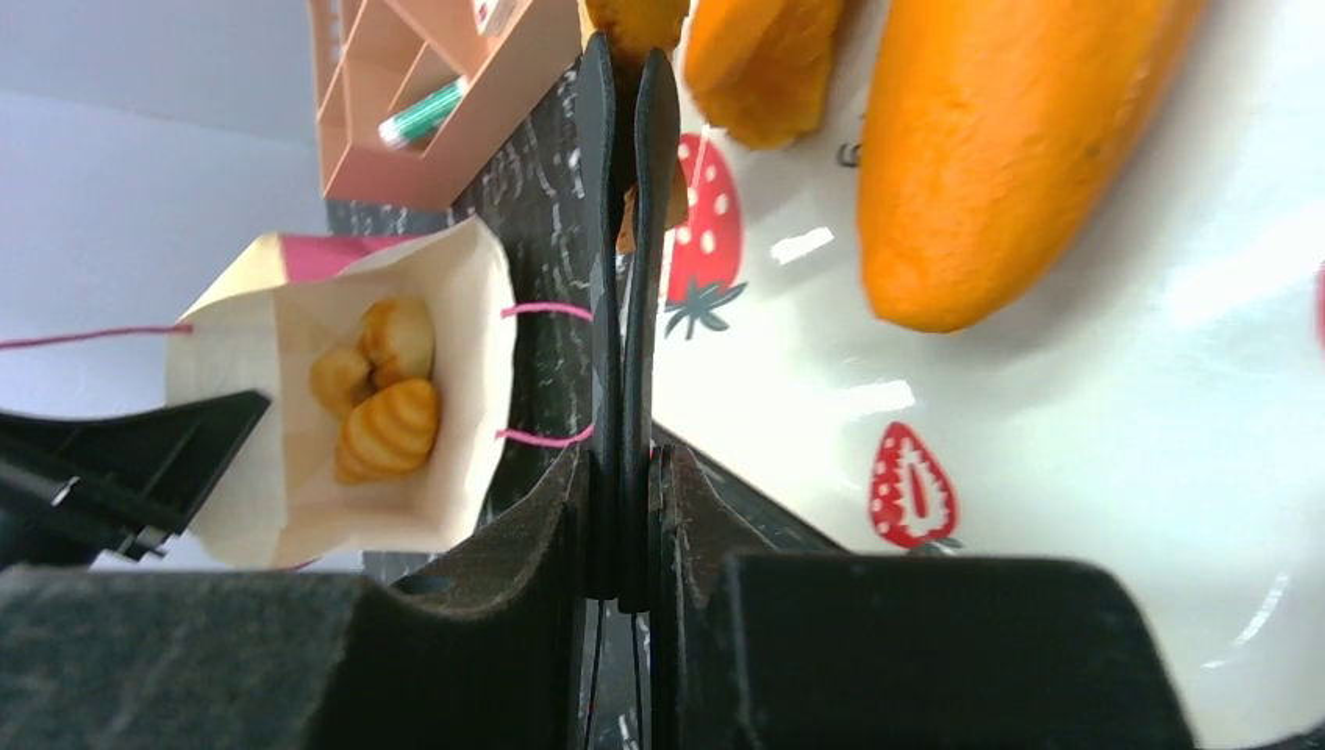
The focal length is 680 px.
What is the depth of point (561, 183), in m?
0.388
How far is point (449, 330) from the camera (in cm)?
47.6
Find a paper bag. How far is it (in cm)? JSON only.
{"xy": [278, 516], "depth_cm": 38.9}
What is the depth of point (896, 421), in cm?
21.7
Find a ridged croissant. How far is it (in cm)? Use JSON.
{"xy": [388, 430], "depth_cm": 49.2}
